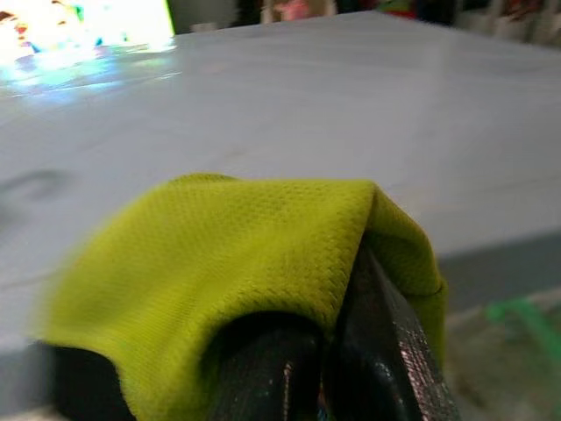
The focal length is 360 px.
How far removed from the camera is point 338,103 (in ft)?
1.191

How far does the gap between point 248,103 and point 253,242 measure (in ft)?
1.074

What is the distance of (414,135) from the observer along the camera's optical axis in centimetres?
28.3

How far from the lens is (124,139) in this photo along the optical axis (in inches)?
12.57

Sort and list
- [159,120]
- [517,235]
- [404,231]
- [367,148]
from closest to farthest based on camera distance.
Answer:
[404,231] < [517,235] < [367,148] < [159,120]

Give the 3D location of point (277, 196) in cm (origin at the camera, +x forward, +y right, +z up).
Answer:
(8.1, -0.1, 0.2)

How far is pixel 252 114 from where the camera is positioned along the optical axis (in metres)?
0.351

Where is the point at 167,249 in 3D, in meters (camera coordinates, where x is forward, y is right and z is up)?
(0.089, -0.028, -0.011)

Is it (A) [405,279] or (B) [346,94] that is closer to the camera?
(A) [405,279]

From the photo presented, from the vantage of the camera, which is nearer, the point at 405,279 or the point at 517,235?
the point at 405,279

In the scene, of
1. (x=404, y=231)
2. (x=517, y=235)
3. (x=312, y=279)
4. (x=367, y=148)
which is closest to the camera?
(x=312, y=279)

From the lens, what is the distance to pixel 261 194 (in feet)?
0.272

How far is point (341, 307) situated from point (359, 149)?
21.8 cm

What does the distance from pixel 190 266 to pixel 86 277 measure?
0.123ft

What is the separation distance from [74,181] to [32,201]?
0.096 ft

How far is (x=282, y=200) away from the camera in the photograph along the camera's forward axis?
0.080 m

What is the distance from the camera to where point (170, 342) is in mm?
70

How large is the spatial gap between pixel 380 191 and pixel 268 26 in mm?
942

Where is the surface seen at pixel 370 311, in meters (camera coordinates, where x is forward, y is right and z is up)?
(0.061, 0.015, -0.018)

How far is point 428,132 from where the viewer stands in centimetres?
28.9

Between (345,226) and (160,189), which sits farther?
(160,189)

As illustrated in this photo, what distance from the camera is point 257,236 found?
0.076m
